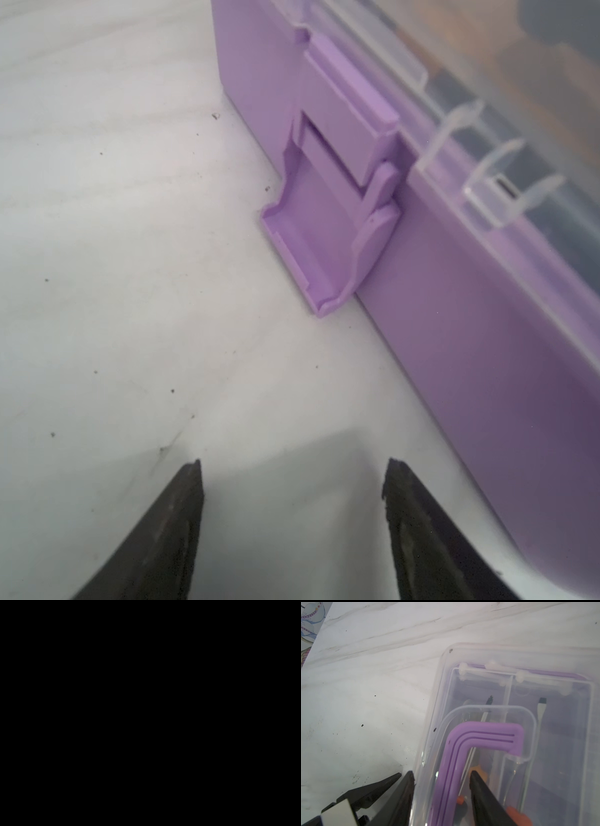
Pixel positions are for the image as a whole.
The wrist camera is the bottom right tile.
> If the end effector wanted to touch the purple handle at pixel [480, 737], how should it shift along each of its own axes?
1.2 inches right, then 1.0 inches up, then 0.5 inches forward
